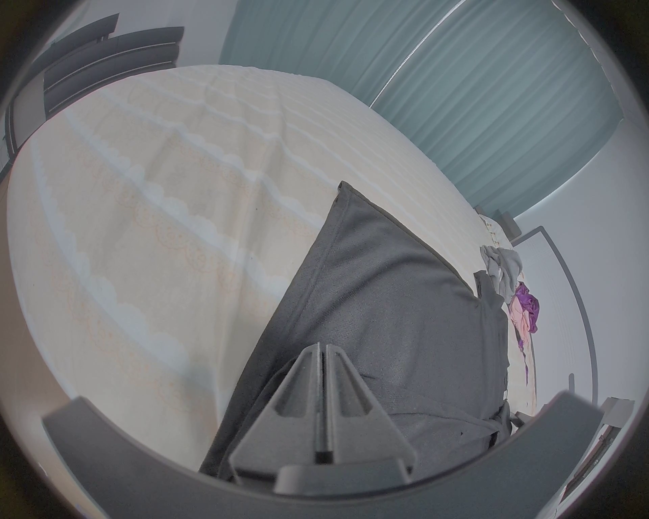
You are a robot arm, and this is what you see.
Camera distance of the spot at pixel (306, 314)?
=> About 12.0 centimetres from the camera.
Distance of the spot at pixel (185, 153) from the lens?
=> Estimated at 12.7 centimetres.
Of the spot at pixel (184, 353) and the spot at pixel (397, 147), which one is farther from the camera?
=> The spot at pixel (397, 147) is farther.
Could you estimate how far the spot at pixel (361, 330) is from the camera?
=> That's 13.2 centimetres.
depth of the spot at pixel (443, 367)
=> Estimated at 15.2 centimetres.
More than 7 centimetres between the camera and the spot at pixel (173, 174)? (Y/N)
=> Y
Calculate the distance from the spot at pixel (443, 367) to the spot at pixel (397, 147).
=> They're about 66.3 centimetres apart.
For the log: distance between the spot at pixel (361, 330) and the spot at pixel (185, 153)?
=> Best guess: 23.0 centimetres.
